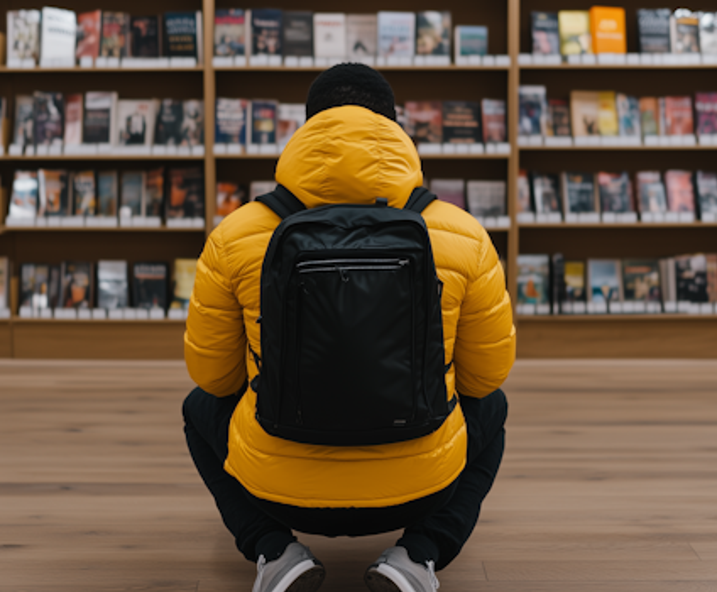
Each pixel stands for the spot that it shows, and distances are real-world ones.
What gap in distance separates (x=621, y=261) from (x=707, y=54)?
1.04 metres

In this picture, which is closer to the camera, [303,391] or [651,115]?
[303,391]

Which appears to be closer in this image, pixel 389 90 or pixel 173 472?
pixel 389 90

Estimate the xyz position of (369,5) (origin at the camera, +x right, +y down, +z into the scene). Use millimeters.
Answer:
(54, -1432, 4167)

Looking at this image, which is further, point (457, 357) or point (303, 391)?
point (457, 357)

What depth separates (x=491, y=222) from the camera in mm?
4018

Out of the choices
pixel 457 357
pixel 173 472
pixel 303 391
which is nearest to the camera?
pixel 303 391

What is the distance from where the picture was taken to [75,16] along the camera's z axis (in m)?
4.02

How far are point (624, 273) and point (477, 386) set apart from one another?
9.41 feet

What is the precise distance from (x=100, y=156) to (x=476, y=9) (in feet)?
6.42

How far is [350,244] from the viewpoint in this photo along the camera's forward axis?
1264mm

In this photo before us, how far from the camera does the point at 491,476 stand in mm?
1665

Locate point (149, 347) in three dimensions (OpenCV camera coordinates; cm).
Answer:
(-100, 24, 409)

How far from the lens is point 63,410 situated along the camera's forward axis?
3176 mm

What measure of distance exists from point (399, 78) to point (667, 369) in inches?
73.9

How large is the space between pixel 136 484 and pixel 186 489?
153 millimetres

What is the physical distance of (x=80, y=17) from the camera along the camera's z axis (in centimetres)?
400

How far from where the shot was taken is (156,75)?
423cm

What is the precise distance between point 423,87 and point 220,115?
1015mm

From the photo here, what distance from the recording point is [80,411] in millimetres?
3151

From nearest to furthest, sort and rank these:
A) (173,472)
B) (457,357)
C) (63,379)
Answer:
(457,357)
(173,472)
(63,379)

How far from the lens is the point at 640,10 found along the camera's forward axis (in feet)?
13.2

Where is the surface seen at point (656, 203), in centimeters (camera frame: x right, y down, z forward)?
(145, -45, 414)
